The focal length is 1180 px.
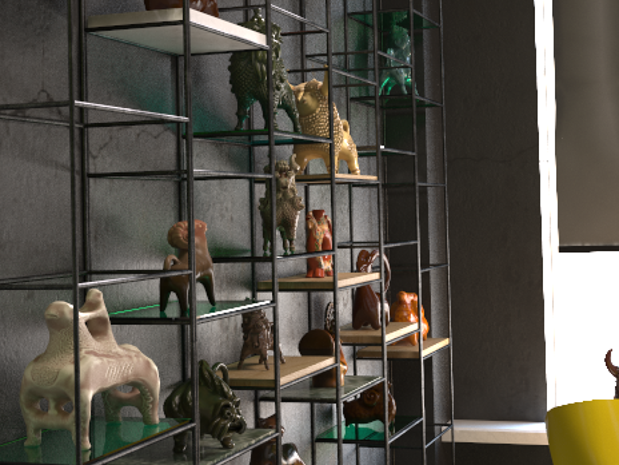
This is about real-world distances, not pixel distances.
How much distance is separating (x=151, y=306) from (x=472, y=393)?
8.56 feet

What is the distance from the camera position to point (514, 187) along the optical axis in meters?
5.21

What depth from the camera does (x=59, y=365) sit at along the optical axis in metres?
2.33

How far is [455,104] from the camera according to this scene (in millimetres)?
5287

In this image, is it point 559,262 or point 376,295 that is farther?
point 559,262

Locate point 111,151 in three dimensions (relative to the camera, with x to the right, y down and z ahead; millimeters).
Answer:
(-476, -195, 2852)

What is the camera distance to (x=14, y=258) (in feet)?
8.09

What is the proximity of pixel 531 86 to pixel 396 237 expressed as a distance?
0.90m

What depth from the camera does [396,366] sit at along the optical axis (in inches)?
201

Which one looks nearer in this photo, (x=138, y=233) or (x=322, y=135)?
(x=138, y=233)

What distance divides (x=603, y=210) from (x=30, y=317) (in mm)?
3174

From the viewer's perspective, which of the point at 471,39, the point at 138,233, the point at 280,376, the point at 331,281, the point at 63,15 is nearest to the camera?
the point at 63,15

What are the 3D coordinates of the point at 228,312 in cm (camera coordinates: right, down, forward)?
(-19, 19, 284)

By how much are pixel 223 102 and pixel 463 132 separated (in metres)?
2.03

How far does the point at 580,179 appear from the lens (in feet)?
16.7

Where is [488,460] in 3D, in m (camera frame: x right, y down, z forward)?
(0.80, 1.01, 5.28)

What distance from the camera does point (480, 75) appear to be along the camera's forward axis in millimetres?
5245

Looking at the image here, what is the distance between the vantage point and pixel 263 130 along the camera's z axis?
10.3ft

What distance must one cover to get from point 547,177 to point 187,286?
292 centimetres

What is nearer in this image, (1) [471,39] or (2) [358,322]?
(2) [358,322]

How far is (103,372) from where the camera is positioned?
94.0 inches

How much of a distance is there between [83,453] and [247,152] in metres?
1.52

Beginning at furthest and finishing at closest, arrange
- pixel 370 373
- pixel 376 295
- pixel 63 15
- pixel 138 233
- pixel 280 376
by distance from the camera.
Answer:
pixel 370 373 > pixel 376 295 > pixel 280 376 > pixel 138 233 > pixel 63 15
